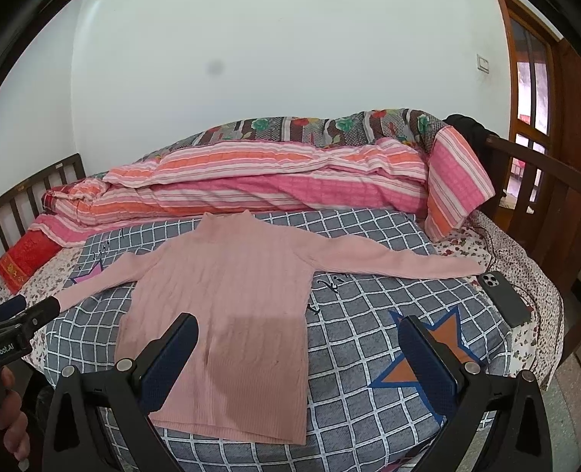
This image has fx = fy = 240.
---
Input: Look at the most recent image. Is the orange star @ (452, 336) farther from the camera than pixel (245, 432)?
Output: yes
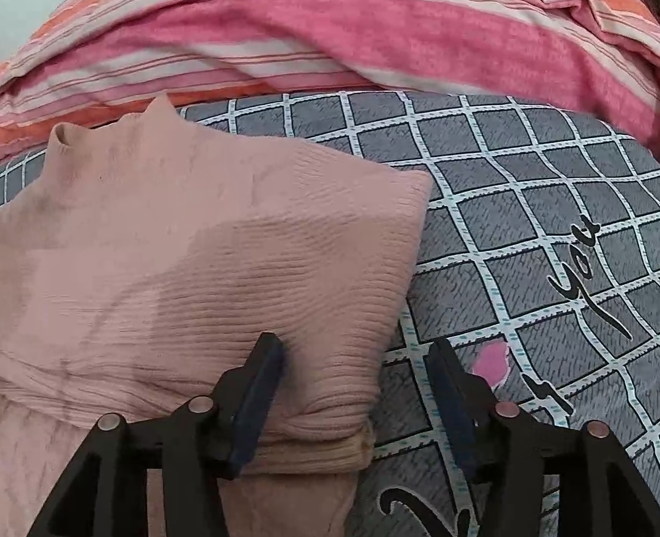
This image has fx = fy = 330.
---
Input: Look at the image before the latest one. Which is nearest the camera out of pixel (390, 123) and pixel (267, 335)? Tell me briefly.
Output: Should be pixel (267, 335).
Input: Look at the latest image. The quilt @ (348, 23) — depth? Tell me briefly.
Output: Close to 20.3 centimeters.
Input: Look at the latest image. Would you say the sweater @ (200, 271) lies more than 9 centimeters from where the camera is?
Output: yes
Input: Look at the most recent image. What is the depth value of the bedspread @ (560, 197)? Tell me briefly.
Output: 16.0 centimeters or so.
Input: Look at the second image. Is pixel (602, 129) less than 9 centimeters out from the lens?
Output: no
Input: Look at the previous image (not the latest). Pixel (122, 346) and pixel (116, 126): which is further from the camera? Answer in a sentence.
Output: Pixel (116, 126) is the more distant one.
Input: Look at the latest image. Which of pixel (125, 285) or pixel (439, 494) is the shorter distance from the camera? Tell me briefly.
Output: Pixel (439, 494), by the look of it.
